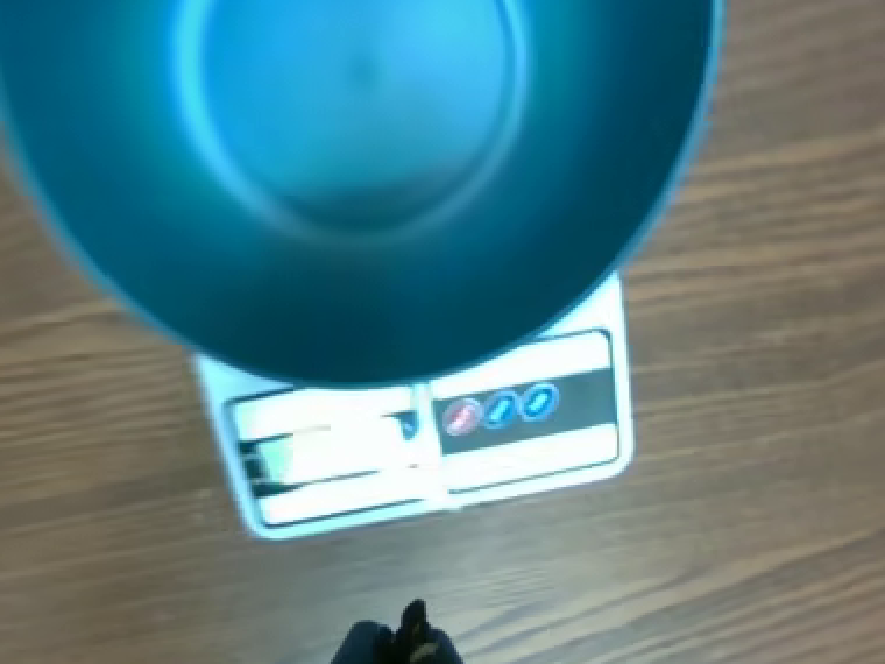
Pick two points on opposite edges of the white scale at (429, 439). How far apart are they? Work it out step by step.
Real size ≈ 15.1 cm
Edge pixels: (225, 453), (627, 373)
Apparent size = √((627 - 225)² + (453 - 373)²) = 410 px
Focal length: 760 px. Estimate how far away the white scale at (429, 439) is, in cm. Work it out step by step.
Depth = focal length × real size / apparent size = 760 × 15.1 / 410 = 28.0 cm
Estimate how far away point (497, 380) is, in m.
0.275
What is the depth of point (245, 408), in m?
0.274
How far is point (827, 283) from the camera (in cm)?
29.0
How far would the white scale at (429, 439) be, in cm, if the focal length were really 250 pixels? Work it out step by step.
Depth = focal length × real size / apparent size = 250 × 15.1 / 410 = 9.2 cm
